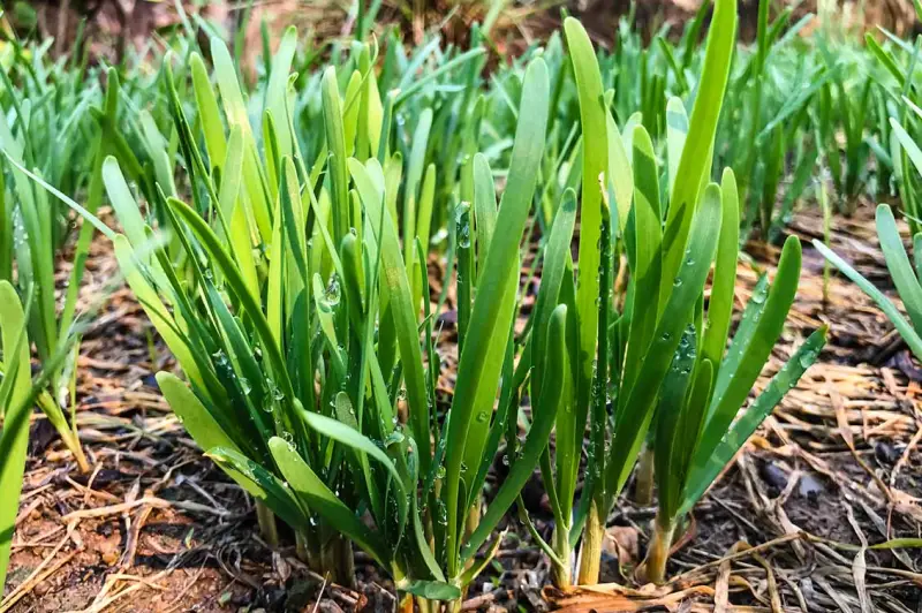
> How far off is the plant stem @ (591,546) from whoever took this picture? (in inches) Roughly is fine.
~14 in
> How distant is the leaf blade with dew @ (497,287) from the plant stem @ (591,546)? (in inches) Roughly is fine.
~5 in
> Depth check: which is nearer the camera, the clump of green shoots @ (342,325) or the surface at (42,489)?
The clump of green shoots @ (342,325)
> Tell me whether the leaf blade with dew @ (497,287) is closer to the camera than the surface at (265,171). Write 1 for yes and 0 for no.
1
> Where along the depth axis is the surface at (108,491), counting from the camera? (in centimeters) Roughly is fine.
~42 cm
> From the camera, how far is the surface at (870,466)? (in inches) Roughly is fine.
~17 in
